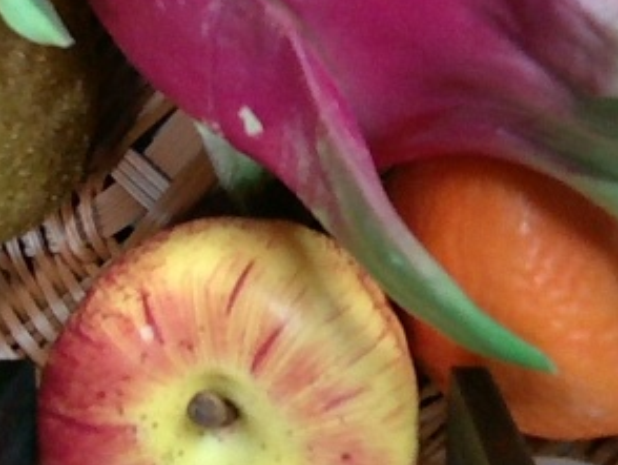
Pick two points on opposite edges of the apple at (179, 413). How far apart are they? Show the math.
Physical size ≈ 6.5 cm
Opposite edges: (40, 413), (417, 413)
Size in the image = 417 − 40 = 377 px
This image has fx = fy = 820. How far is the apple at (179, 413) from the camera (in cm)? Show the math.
Distance from the camera = focal length × physical size / size in the image = 820 × 6.5 / 377 = 14.1 cm
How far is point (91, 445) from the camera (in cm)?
13.6
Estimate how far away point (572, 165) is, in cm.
13.1
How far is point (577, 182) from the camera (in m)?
0.133
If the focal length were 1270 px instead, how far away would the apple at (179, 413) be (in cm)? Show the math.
Distance from the camera = focal length × physical size / size in the image = 1270 × 6.5 / 377 = 21.9 cm
